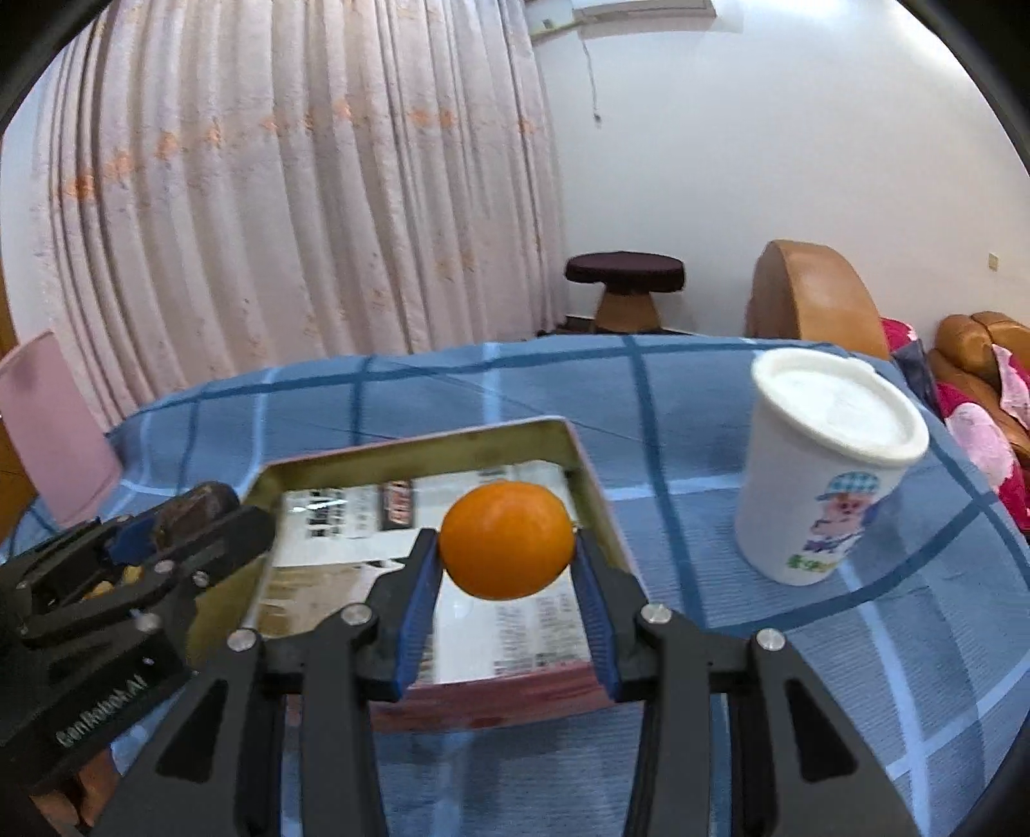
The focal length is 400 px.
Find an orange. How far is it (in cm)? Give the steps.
Pixel: (506, 539)
Edges: (439, 540), (573, 540)
Size in pixels = 573 - 439 = 134 px
True size ≈ 3.8 cm
Distance = focal length * true size / size in pixels = 400 * 3.8 / 134 = 11.3 cm
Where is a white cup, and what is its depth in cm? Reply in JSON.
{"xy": [835, 434], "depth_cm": 10.7}
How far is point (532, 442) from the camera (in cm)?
24.0
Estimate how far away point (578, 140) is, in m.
1.835
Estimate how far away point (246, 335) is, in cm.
98.0
